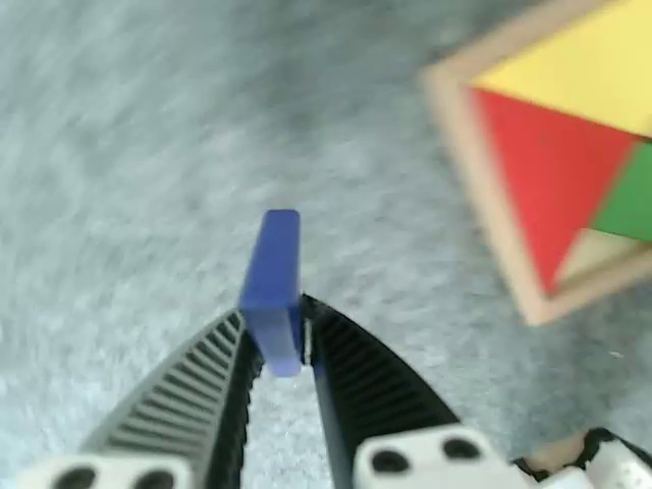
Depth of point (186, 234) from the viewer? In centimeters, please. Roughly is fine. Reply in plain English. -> Close to 18 centimetres.
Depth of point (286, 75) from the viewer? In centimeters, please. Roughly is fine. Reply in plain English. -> Close to 16 centimetres.
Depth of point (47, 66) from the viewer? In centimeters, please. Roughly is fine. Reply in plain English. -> Close to 15 centimetres.
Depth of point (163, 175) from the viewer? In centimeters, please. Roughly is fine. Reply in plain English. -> Close to 17 centimetres.
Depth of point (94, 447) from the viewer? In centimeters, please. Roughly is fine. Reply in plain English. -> Close to 8 centimetres.
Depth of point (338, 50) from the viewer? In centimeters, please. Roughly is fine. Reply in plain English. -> Close to 16 centimetres.
